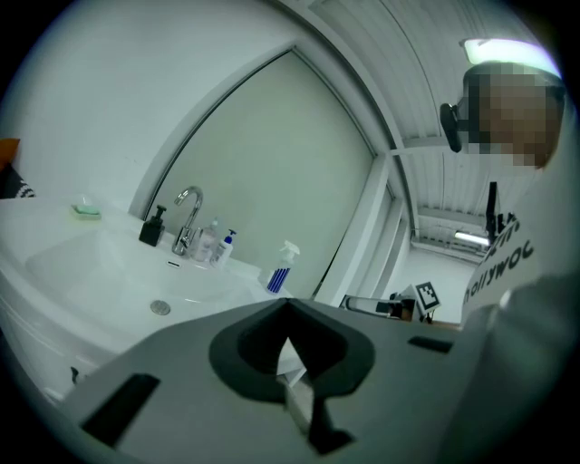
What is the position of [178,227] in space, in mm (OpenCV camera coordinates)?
(-580, -26, 614)

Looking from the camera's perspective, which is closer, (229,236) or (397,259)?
(229,236)

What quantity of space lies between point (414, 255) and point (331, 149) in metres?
3.813

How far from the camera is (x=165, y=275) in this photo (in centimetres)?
36.9

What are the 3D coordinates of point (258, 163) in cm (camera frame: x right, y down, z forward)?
(-18.4, -42.4, 78.8)

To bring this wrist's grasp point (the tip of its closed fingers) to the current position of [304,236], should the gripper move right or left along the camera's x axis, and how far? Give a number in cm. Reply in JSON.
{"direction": "right", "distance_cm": 12.0}

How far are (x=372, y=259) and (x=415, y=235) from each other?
7.463 ft

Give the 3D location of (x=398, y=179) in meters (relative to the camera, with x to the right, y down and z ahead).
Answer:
(1.718, -0.816, 1.734)

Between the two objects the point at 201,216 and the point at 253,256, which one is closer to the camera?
the point at 201,216

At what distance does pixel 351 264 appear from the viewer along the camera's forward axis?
130.4 centimetres

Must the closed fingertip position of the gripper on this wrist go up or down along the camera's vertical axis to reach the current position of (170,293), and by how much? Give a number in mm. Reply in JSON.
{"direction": "down", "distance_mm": 163}

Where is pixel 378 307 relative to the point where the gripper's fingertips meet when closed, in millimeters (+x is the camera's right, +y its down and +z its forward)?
(155, 84, 94)

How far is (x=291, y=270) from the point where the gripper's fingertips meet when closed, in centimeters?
105.2

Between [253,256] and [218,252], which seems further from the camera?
[253,256]

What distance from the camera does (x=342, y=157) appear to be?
3.911 feet

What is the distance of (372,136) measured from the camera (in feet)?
4.357

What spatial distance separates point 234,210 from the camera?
769 mm

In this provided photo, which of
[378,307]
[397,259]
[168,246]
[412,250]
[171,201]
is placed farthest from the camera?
[412,250]

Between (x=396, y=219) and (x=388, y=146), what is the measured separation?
3.971 ft

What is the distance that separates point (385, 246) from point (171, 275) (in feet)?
8.382

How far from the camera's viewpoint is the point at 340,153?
116.9 centimetres

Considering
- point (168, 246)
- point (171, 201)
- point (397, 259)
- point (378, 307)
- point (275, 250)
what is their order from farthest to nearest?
1. point (397, 259)
2. point (275, 250)
3. point (171, 201)
4. point (168, 246)
5. point (378, 307)

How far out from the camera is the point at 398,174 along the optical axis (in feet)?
5.561

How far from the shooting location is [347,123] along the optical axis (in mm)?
1164

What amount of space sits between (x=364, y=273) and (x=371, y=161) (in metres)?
1.641

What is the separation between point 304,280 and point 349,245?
60.0 centimetres

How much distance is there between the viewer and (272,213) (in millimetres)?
911
